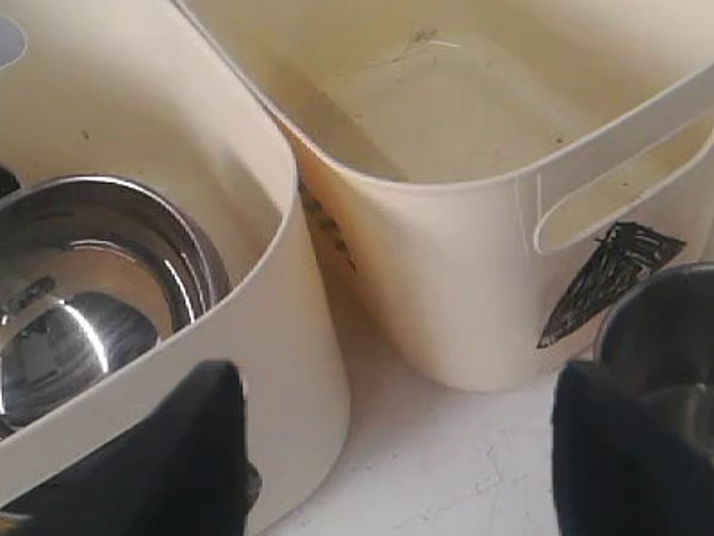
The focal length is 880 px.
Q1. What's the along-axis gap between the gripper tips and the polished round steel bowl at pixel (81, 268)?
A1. ~20.1 centimetres.

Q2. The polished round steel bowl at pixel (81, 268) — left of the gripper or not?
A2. Yep.

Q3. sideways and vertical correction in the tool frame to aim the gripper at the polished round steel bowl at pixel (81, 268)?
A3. Left: 11.8 centimetres, down: 7.4 centimetres.

